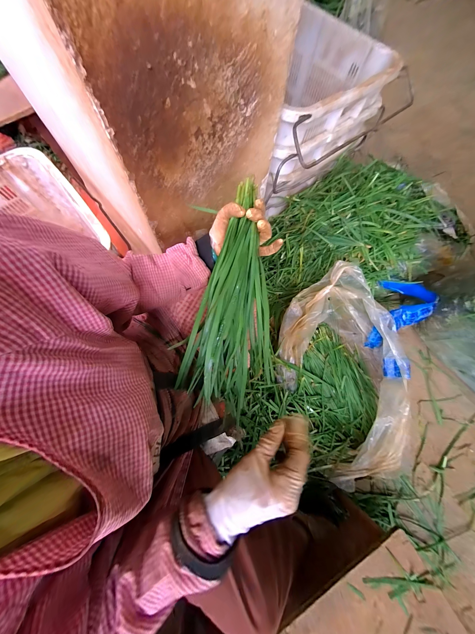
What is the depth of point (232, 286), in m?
0.319
